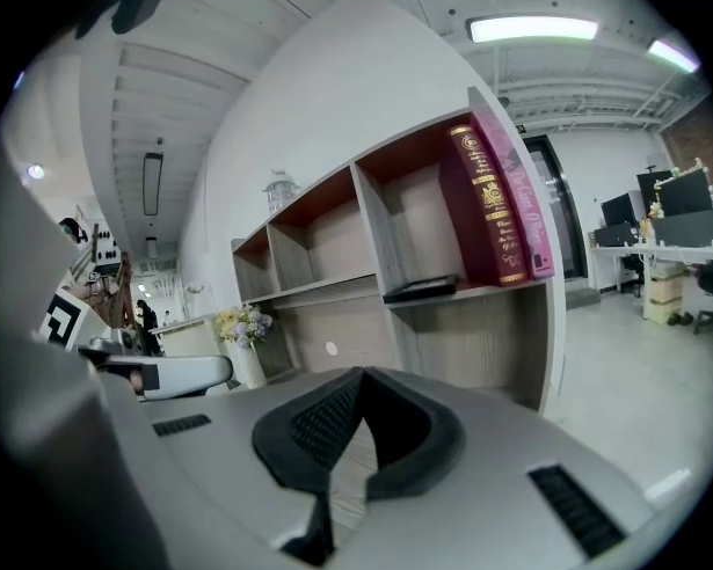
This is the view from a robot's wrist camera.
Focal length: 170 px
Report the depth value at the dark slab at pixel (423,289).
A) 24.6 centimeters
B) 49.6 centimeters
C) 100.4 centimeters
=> A
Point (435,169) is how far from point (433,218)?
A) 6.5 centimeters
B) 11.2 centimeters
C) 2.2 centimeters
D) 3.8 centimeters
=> B
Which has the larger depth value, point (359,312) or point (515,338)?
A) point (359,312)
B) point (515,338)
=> A
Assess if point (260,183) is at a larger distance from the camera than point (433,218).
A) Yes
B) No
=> A
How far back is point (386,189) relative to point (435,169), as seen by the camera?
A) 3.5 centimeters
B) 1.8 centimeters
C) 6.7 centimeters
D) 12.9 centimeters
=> C
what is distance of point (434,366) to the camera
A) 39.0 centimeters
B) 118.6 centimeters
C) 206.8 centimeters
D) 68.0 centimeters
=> A
